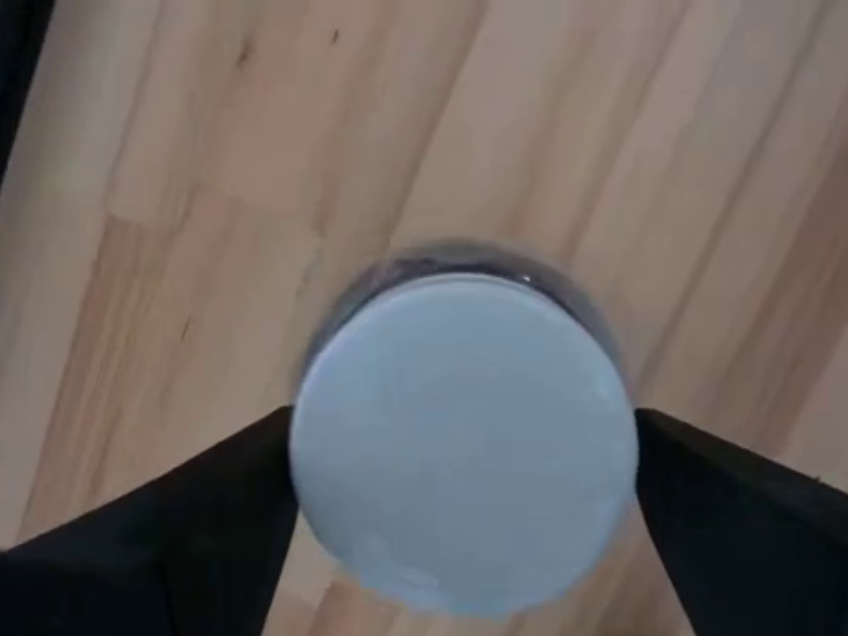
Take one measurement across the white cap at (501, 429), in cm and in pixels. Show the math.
Actual size ≈ 4.8 cm
Edge pixels: (291, 429), (635, 429)
Size in pixels = 635 - 291 = 344 px
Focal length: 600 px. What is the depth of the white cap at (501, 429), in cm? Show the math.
Distance from the camera = focal length * actual size / size in pixels = 600 * 4.8 / 344 = 8.4 cm
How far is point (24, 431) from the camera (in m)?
0.21
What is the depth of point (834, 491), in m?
0.07
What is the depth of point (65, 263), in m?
0.20
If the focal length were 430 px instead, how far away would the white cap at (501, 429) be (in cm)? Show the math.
Distance from the camera = focal length * actual size / size in pixels = 430 * 4.8 / 344 = 6.0 cm
